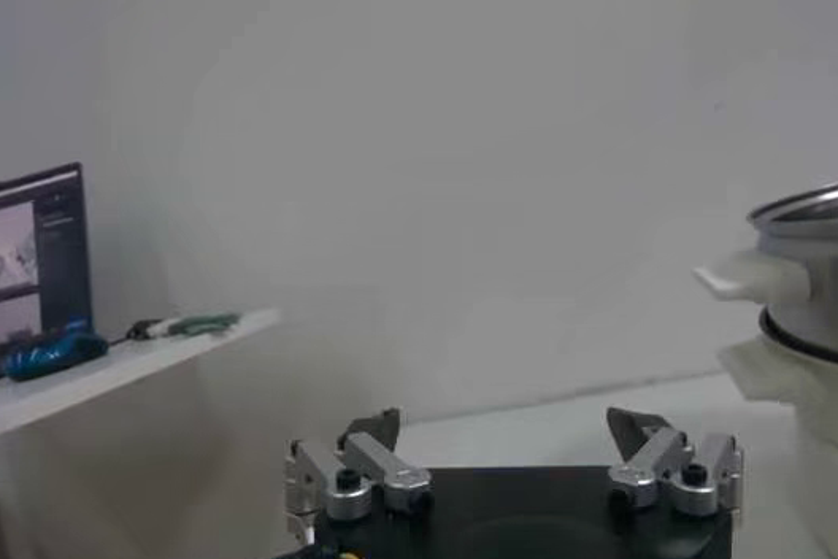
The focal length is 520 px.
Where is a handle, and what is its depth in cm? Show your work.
Location: (764, 278)
Opposite edges: (697, 277), (808, 277)
Size in pixels = 808 − 697 = 111 px
Actual size ≈ 6.4 cm
Depth = focal length × actual size / size in pixels = 520 × 6.4 / 111 = 30.0 cm
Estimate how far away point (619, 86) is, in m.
0.621
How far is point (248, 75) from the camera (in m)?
0.696
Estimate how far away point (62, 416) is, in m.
0.860
